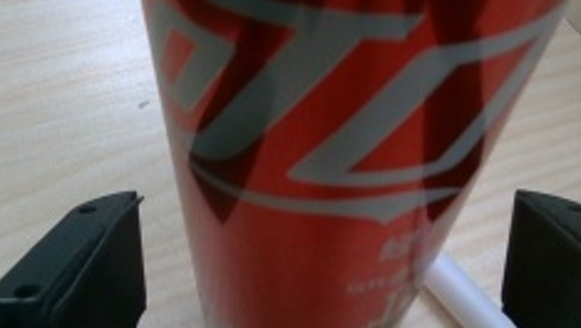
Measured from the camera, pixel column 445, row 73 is 6.3 centimeters away.
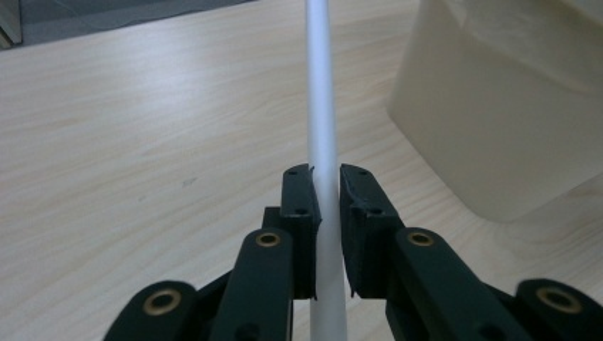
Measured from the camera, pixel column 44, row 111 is 24.4 centimeters away.
